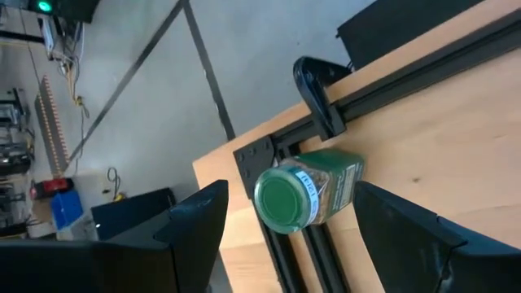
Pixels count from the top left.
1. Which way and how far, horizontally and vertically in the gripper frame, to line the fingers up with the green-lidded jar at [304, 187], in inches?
It's 0.6in right and 1.0in down in the gripper's frame.
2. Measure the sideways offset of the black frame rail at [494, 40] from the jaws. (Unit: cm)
From here, 13.6cm right.
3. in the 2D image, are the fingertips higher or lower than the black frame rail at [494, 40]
In the 2D image, the fingertips appear lower than the black frame rail at [494, 40].
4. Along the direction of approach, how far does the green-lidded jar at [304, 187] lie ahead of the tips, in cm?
Around 5.3cm forward.
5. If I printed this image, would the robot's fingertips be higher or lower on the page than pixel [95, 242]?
In the image, the robot's fingertips appear higher than pixel [95, 242].
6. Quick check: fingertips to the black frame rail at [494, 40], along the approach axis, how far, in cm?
8.2cm in the pointing direction.
